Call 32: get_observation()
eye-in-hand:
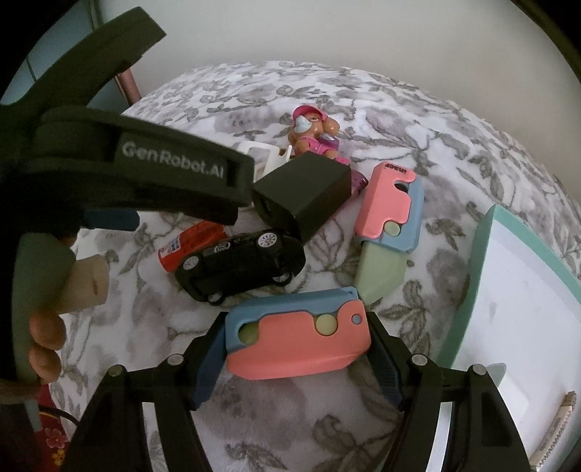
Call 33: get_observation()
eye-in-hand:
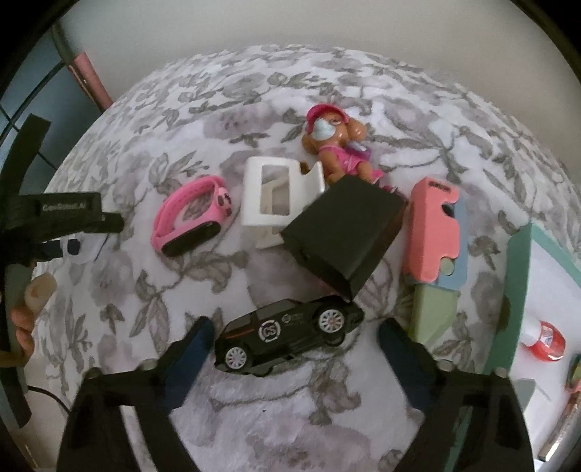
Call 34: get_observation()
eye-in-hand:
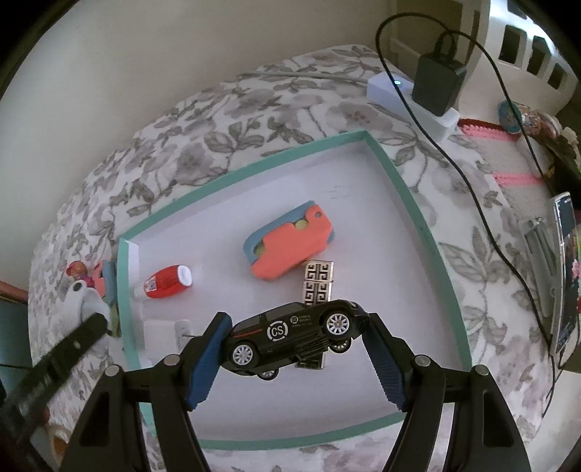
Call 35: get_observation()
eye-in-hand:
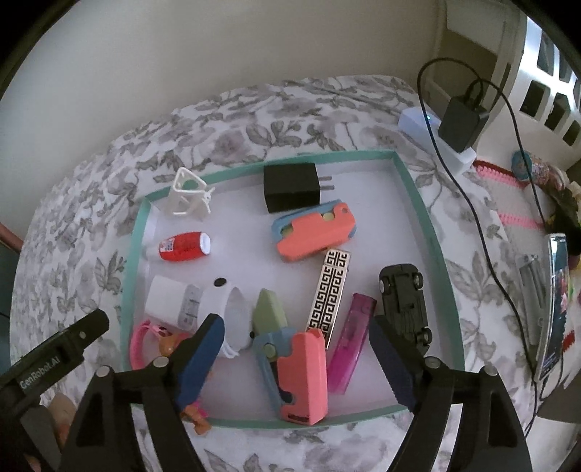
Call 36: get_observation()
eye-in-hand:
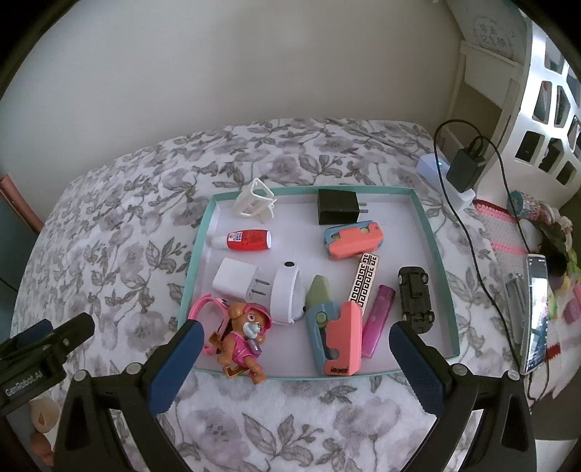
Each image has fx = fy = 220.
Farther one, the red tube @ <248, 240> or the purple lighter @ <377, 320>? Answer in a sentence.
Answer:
In terms of distance to the camera, between the red tube @ <248, 240> and the purple lighter @ <377, 320> the larger belongs to the red tube.
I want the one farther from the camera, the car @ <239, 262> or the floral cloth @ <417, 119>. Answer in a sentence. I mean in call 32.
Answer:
When the car @ <239, 262> and the floral cloth @ <417, 119> are compared by camera distance, the farther is the floral cloth.
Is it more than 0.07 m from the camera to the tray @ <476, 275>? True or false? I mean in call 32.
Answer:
true
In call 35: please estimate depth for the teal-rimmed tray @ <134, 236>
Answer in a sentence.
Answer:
The teal-rimmed tray @ <134, 236> appears at a camera distance of 0.199 m.
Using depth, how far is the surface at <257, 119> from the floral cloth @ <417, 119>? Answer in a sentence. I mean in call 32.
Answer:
The distance of the surface at <257, 119> from the floral cloth @ <417, 119> is about 0.194 m.
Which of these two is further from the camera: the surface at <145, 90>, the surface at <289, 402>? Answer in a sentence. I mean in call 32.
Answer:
Comparing the surface at <145, 90> with the surface at <289, 402>, the object at greater depth is the surface at <145, 90>.
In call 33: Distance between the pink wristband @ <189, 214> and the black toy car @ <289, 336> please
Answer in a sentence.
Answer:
The actual distance between the pink wristband @ <189, 214> and the black toy car @ <289, 336> is close to 0.122 m.
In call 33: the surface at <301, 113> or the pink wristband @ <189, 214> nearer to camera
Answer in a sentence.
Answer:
Of the surface at <301, 113> and the pink wristband @ <189, 214>, the lower depth value goes to the pink wristband @ <189, 214>.
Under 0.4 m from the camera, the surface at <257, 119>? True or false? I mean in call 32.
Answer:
true
